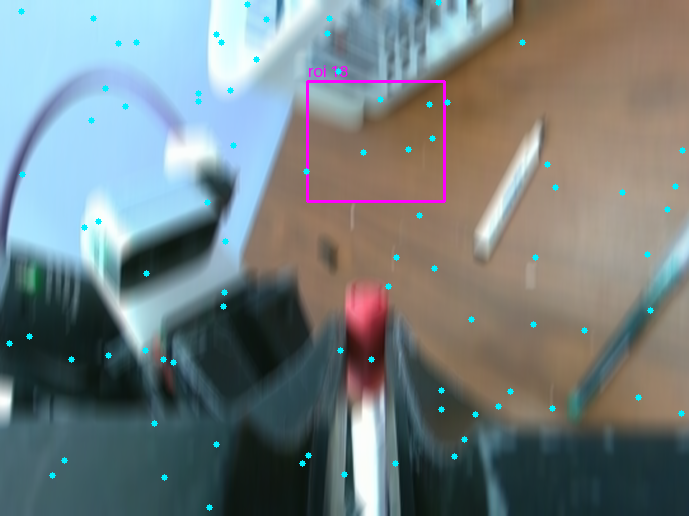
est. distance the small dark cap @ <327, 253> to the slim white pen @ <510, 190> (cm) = 23
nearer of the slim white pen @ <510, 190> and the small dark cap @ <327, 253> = slim white pen
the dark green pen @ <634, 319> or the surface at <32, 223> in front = dark green pen @ <634, 319>
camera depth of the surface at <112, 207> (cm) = 17
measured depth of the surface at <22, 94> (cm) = 57
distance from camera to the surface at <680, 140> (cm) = 30
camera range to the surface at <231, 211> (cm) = 75
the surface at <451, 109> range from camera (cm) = 47
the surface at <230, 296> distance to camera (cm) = 23
